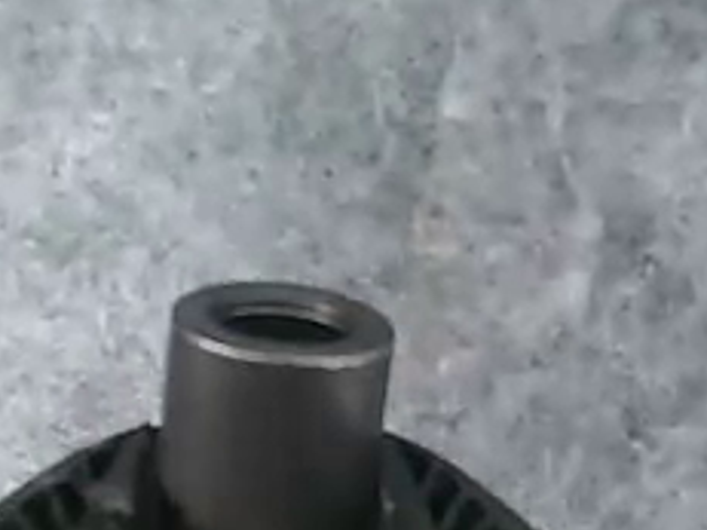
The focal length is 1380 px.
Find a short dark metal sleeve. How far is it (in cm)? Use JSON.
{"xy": [276, 372], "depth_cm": 11.5}
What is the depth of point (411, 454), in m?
0.128
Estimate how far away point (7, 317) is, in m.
0.156
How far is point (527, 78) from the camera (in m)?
0.150
